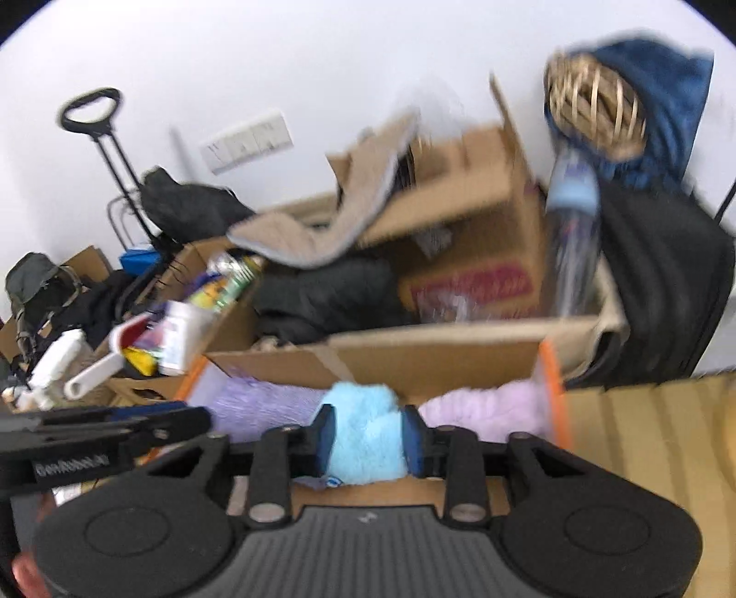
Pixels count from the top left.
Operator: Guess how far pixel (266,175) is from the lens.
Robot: Approximately 30.0 in.
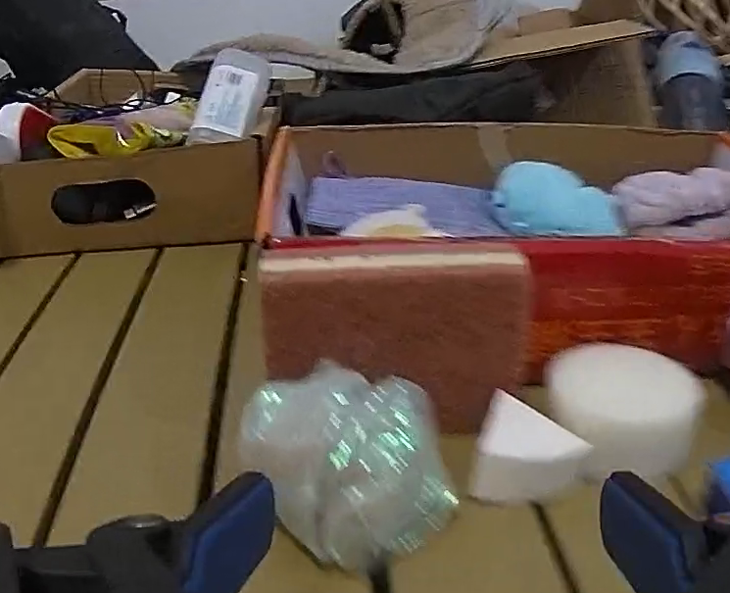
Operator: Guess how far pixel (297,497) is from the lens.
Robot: Approximately 8.3 in.
